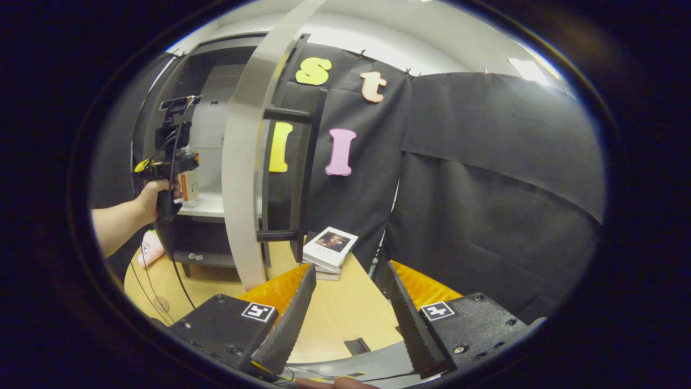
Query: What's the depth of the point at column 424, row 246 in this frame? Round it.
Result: 91 cm
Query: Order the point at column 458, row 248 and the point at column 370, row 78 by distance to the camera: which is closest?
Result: the point at column 458, row 248
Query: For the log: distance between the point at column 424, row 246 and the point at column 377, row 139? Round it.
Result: 80 cm
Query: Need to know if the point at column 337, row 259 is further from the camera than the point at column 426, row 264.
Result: no
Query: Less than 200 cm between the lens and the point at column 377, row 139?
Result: yes
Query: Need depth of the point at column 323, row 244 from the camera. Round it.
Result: 65 cm
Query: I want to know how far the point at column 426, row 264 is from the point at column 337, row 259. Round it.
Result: 62 cm
